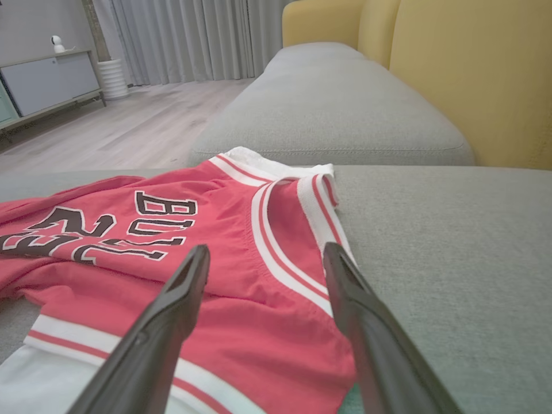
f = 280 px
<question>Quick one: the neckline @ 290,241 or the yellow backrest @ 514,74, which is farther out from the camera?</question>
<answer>the yellow backrest</answer>
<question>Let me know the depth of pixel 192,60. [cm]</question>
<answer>343.0 cm</answer>
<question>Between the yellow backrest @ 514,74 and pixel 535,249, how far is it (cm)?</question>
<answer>41.3 cm</answer>
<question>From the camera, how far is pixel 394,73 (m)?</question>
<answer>1.236 m</answer>
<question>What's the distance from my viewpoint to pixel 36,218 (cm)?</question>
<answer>25.9 cm</answer>
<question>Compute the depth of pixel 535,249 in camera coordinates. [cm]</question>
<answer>20.9 cm</answer>
